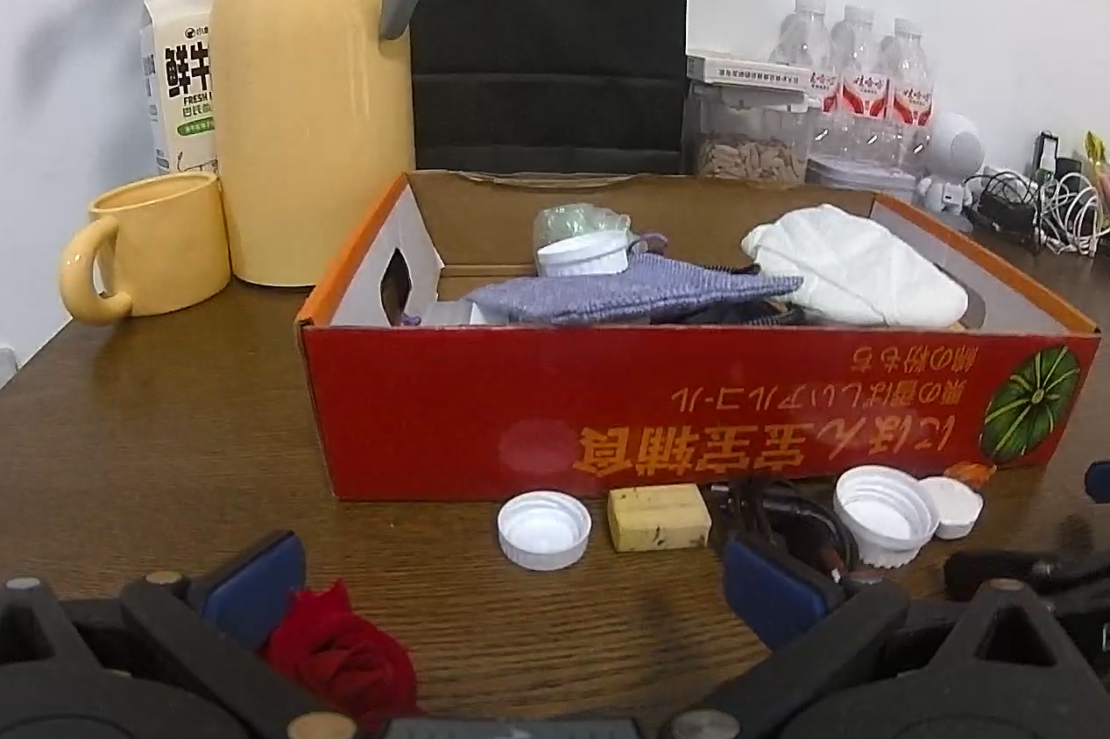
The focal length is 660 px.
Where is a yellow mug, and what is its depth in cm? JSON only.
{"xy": [152, 249], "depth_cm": 36.3}
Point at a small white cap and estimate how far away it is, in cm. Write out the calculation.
Location: (543, 532)
Opposite edges: (496, 531), (590, 531)
Size in pixels = 590 − 496 = 94 px
True size ≈ 3.0 cm
Distance from the camera = focal length × true size ÷ size in pixels = 660 × 3.0 ÷ 94 = 21.1 cm
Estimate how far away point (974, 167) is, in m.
0.58
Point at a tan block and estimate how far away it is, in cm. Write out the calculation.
Location: (658, 517)
Opposite edges: (607, 521), (708, 515)
Size in pixels = √((708 − 607)² + (521 − 515)²) = 101 px
True size ≈ 3.4 cm
Distance from the camera = focal length × true size ÷ size in pixels = 660 × 3.4 ÷ 101 = 22.2 cm
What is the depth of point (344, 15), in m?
0.34
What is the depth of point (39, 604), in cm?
7.2
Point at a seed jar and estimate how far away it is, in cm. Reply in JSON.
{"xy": [751, 135], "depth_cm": 50.6}
